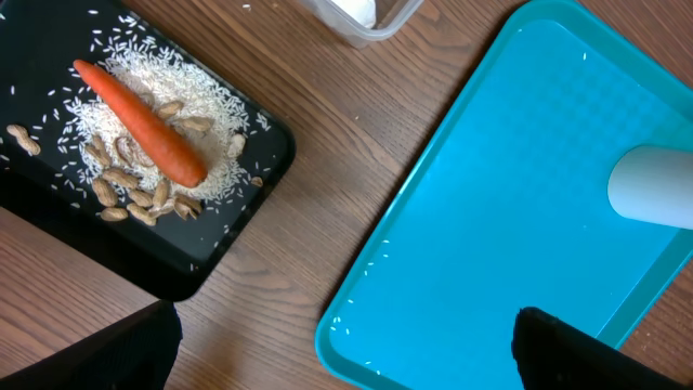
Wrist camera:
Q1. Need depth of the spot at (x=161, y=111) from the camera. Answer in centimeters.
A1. 29.0

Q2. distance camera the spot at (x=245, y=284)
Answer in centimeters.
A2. 34.5

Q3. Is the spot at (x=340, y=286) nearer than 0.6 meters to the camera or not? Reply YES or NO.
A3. YES.

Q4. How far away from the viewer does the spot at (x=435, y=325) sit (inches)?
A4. 14.5

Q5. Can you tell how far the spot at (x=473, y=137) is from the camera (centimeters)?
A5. 33.0

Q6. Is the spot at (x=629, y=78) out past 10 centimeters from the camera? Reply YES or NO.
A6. YES.

